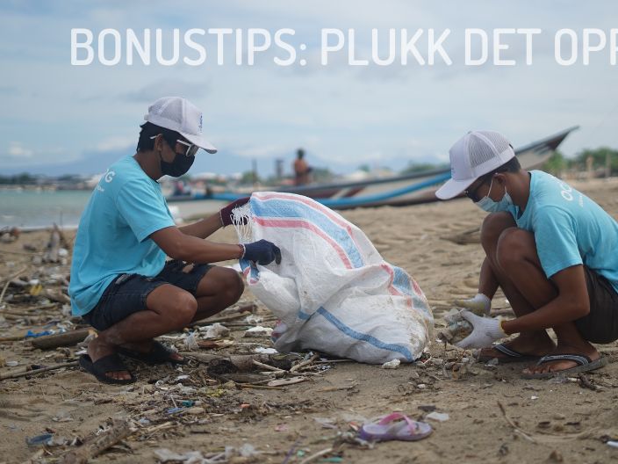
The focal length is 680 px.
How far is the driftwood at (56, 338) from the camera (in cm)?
396.7
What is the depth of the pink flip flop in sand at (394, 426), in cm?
229.9
